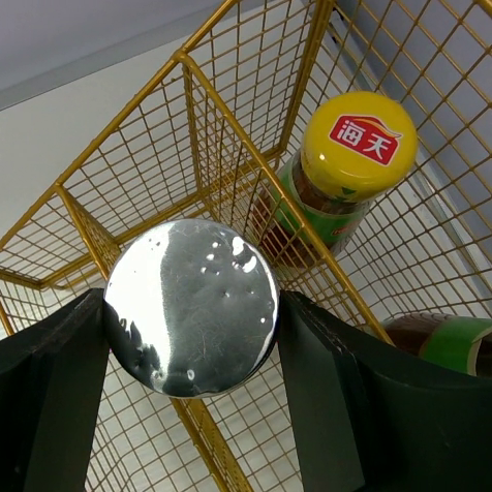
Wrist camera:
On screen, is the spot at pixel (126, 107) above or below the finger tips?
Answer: above
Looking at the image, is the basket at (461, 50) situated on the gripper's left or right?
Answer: right
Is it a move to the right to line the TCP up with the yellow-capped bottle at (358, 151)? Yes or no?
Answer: yes
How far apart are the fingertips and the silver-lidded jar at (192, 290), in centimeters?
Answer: 2.7 centimeters
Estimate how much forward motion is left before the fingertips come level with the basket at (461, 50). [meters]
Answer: 0.244 meters
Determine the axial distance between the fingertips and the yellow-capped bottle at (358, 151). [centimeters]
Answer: 1.8 centimeters
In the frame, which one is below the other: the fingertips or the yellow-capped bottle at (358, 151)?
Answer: the fingertips
